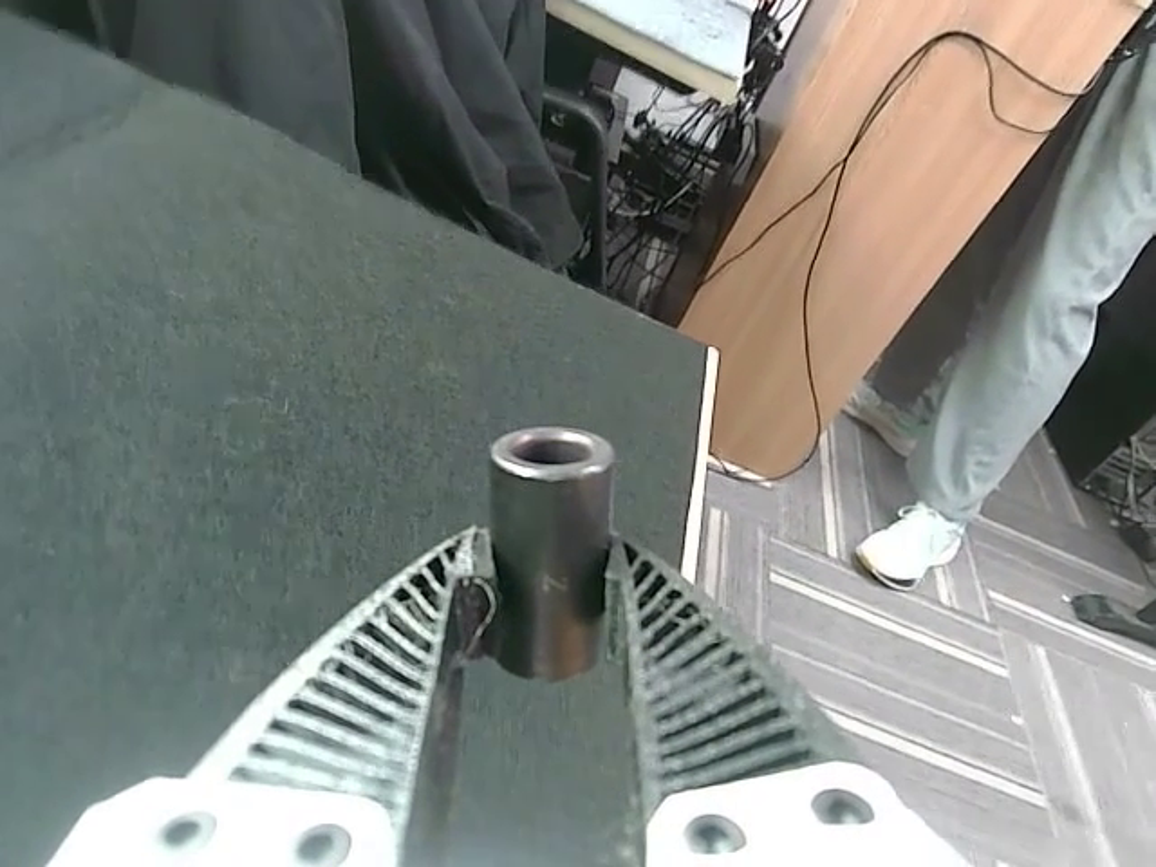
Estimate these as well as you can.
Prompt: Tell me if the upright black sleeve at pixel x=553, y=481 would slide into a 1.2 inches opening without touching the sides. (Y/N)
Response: Y.

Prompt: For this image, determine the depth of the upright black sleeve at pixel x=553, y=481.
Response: 11.9 centimeters.

